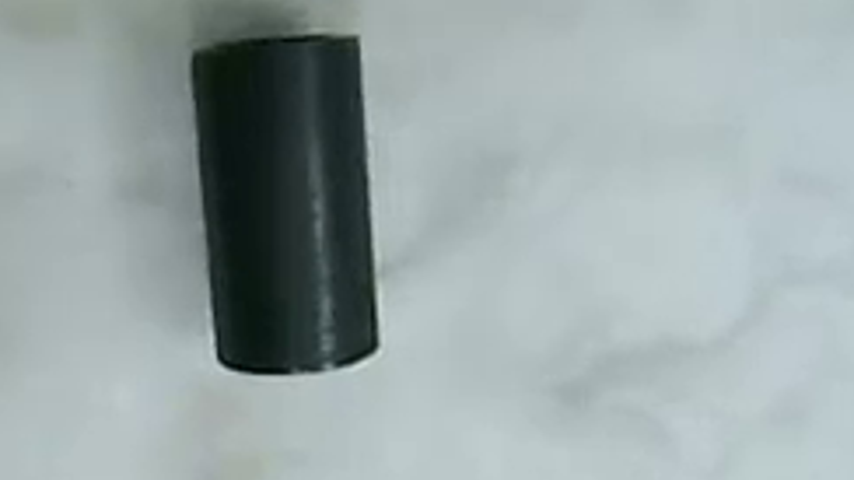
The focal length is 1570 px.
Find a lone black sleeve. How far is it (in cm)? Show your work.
Location: (288, 204)
Edges: (273, 36), (301, 371)
Apparent size = sqrt((301 - 273)^2 + (371 - 36)^2) = 336 px
Real size ≈ 3.4 cm
Distance = focal length * real size / apparent size = 1570 * 3.4 / 336 = 15.9 cm
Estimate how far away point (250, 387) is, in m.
0.182
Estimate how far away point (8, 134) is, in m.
0.172
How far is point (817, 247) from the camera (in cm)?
18.4
